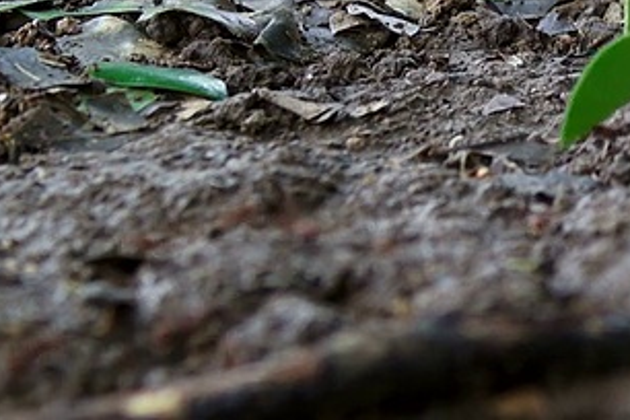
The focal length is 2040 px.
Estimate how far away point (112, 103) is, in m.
0.298
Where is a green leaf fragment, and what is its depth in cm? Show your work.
Pixel: (159, 79)
Endpoints: (93, 68), (225, 89)
Apparent size = sqrt((225 - 93)^2 + (89 - 68)^2) = 134 px
Physical size: about 2.0 cm
Distance from the camera = focal length * physical size / apparent size = 2040 * 2.0 / 134 = 30.4 cm
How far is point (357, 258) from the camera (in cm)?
24.2
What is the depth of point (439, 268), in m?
0.239
